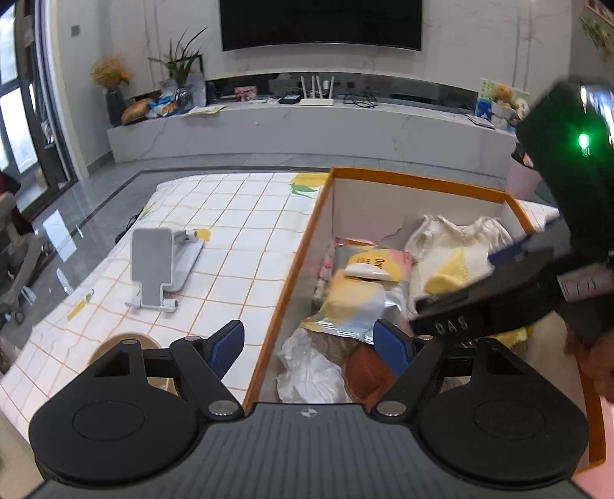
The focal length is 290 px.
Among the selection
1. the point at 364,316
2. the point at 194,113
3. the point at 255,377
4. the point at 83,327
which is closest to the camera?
the point at 255,377

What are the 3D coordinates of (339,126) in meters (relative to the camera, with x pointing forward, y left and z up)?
(1.460, -0.163, 0.708)

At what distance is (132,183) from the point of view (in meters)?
1.48

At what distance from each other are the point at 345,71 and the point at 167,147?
1.25 meters

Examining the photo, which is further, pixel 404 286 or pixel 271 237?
pixel 271 237

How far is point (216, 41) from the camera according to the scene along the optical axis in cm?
137.2

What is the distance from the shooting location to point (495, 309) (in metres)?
0.12

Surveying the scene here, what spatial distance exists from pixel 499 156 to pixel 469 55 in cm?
65.1

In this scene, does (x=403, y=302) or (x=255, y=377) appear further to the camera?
(x=403, y=302)

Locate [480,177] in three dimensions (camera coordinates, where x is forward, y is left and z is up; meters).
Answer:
(1.422, -0.998, 0.456)

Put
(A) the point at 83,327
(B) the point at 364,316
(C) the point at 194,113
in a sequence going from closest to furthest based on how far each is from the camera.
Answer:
1. (B) the point at 364,316
2. (A) the point at 83,327
3. (C) the point at 194,113

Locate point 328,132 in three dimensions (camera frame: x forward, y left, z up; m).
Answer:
(1.491, -0.107, 0.682)

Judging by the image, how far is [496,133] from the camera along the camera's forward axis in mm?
1273

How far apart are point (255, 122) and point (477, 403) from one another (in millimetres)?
1698

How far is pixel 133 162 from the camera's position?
1761 millimetres

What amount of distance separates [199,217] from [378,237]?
0.27m

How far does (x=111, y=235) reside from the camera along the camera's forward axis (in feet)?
3.60

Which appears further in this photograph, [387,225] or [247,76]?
[247,76]

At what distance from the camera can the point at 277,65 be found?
147.9cm

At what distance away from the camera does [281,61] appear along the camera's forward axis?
1.45 meters

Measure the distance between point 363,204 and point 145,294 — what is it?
0.27 metres

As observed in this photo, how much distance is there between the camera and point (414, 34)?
114.4 centimetres

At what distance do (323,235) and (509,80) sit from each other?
6.271 ft
